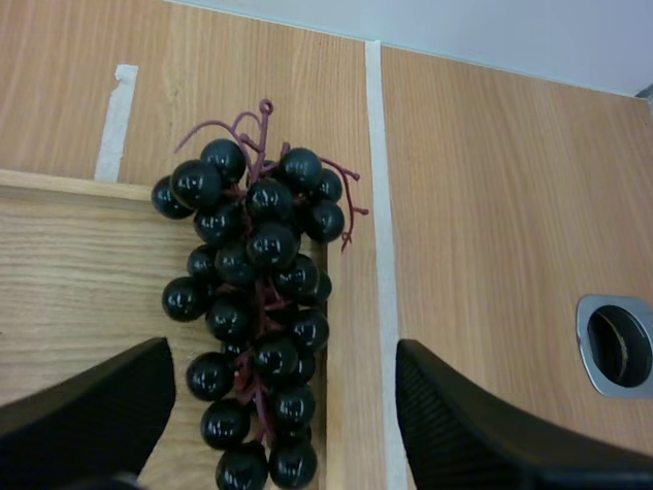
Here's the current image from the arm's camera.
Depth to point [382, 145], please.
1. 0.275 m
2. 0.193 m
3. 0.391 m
1
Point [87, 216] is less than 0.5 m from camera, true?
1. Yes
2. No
1
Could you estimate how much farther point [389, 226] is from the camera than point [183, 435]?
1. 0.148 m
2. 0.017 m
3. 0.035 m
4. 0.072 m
4
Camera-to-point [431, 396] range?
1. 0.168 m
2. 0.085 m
2
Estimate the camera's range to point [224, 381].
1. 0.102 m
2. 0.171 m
2
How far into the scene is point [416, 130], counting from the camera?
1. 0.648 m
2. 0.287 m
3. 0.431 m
2
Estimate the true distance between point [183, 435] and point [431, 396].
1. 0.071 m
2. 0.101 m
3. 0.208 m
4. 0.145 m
4
